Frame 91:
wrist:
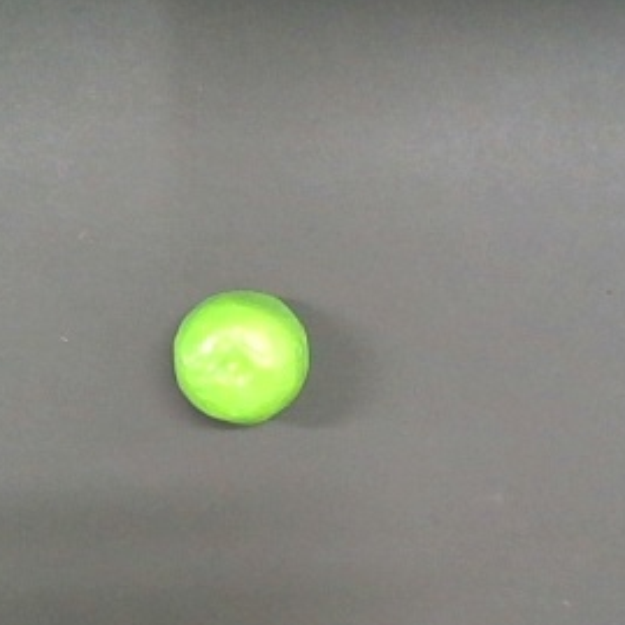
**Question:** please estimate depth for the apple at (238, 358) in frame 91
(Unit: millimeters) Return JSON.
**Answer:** {"answer_mm": 494}

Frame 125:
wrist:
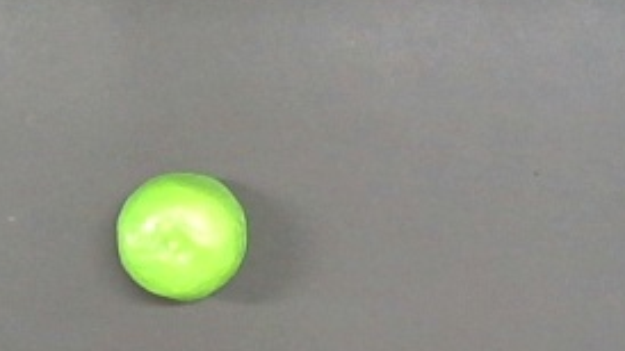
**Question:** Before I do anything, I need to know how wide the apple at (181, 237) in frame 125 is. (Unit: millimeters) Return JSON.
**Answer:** {"answer_mm": 76}

